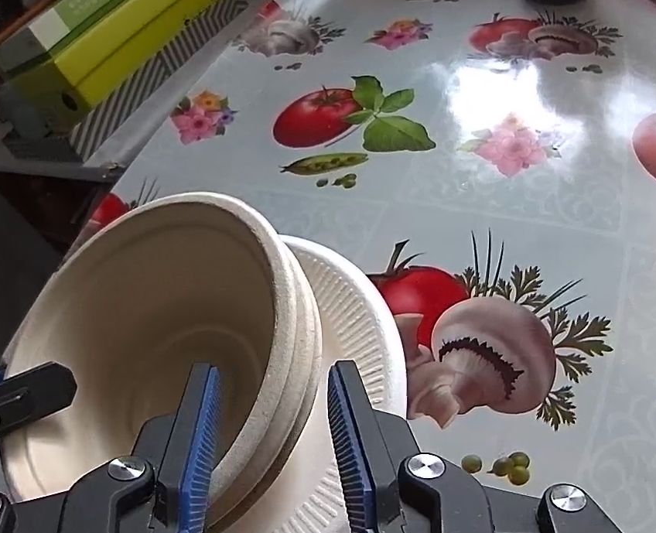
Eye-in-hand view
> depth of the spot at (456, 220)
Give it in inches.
about 9.1 in
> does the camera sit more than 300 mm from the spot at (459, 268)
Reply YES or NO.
NO
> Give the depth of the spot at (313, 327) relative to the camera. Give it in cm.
about 13.4 cm
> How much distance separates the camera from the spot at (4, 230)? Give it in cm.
about 91.6 cm
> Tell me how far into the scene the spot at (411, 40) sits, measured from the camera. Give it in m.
about 0.356 m
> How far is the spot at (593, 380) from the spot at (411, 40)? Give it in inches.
about 11.9 in
